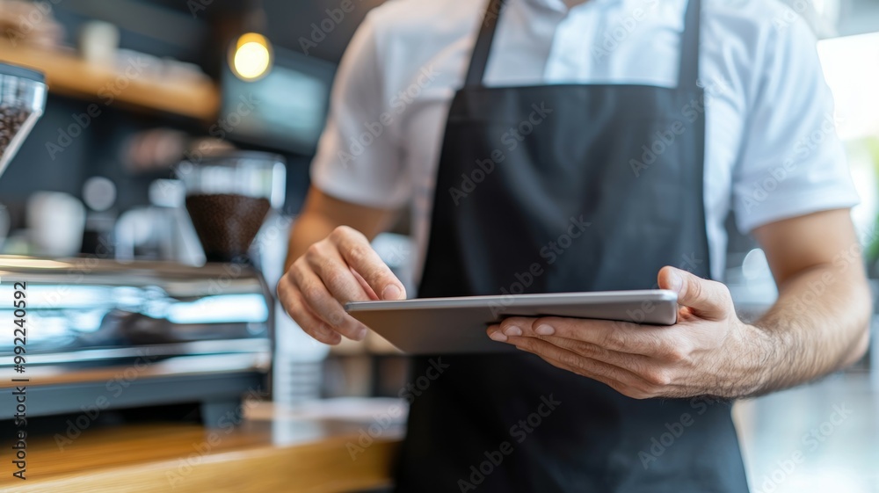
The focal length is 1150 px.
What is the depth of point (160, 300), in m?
1.036
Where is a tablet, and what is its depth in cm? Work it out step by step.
Location: (490, 311)
Opposite edges: (347, 311), (677, 303)
Apparent size = √((677 − 347)² + (311 − 303)²) = 330 px
Real size ≈ 23.0 cm
Distance from the camera = focal length × real size / apparent size = 1150 × 23.0 / 330 = 80.2 cm
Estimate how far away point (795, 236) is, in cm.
110.0
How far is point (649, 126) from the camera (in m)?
1.083
